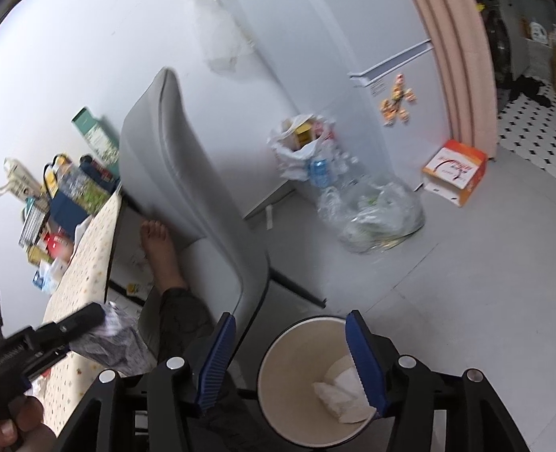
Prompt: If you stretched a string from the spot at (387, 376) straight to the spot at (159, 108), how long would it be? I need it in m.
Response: approximately 0.451 m

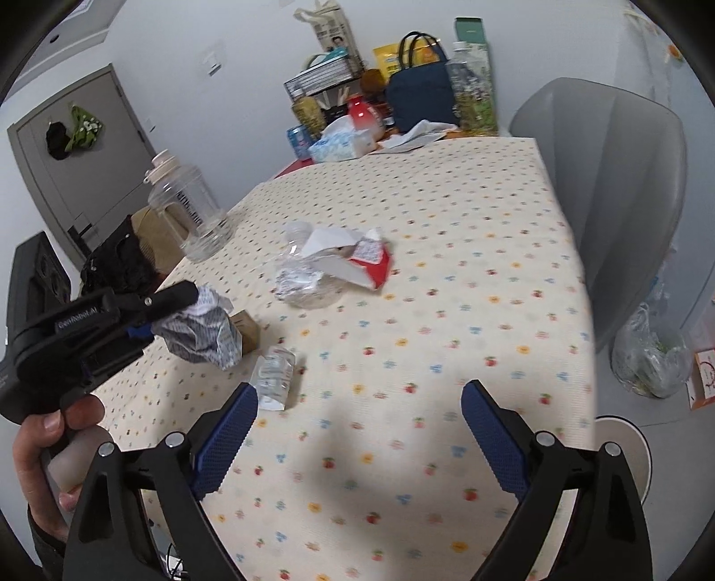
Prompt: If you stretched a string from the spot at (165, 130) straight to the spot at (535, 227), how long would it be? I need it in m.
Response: approximately 1.892 m

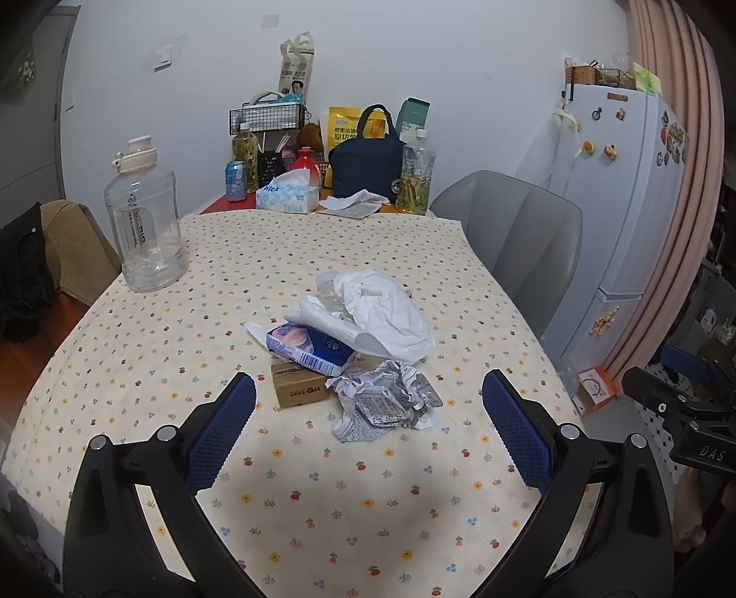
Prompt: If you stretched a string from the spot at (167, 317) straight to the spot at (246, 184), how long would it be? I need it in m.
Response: approximately 0.553 m

